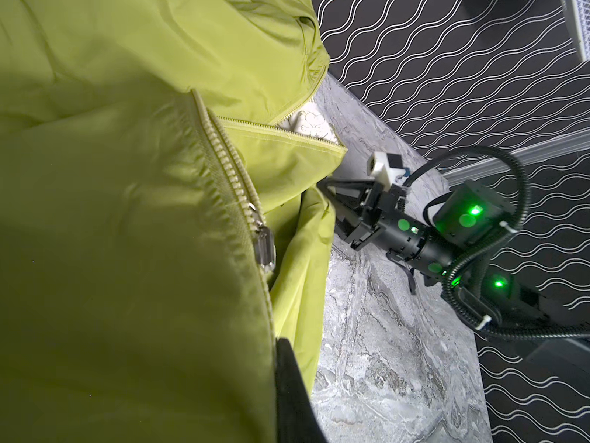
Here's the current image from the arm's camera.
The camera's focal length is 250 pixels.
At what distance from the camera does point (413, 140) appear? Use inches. Relative to the camera, point (413, 140) sits at a depth of 29.0 inches.
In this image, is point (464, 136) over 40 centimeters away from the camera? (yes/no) yes
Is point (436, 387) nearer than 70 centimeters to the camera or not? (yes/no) yes
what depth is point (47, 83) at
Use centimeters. The depth of point (47, 83) is 17.5 centimeters.
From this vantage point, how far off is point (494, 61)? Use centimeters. From the viewpoint of this photo, point (494, 61) is 52.3 centimeters away.
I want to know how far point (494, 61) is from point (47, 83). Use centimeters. The segment joining point (494, 61) and point (47, 83) has a length of 72.5 centimeters.
